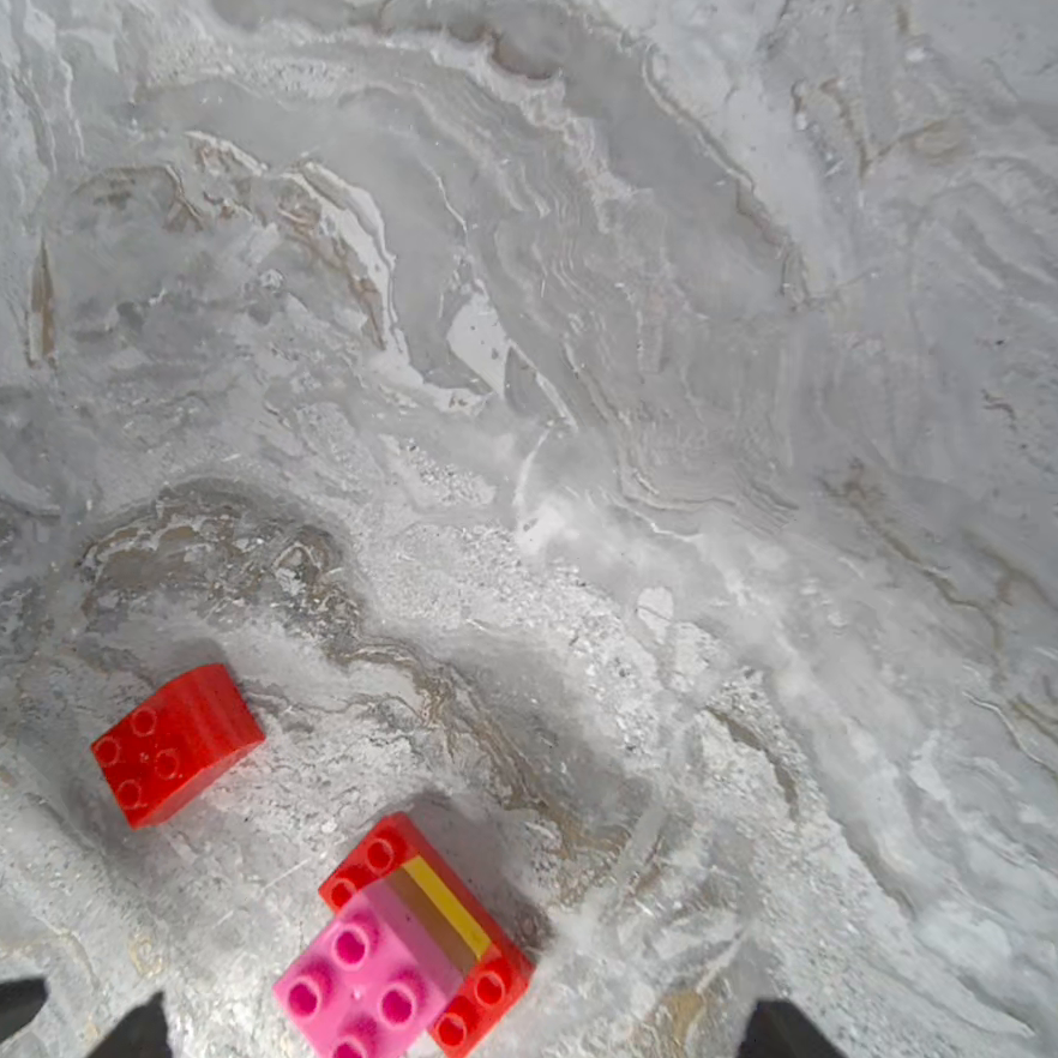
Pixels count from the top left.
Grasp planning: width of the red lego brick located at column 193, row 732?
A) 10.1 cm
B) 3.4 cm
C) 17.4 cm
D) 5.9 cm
B

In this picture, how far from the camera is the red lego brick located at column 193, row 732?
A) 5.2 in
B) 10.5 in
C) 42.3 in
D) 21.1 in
B

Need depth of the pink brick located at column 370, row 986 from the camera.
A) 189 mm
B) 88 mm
A

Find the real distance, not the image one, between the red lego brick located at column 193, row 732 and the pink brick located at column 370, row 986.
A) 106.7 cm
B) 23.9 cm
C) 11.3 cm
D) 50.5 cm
C

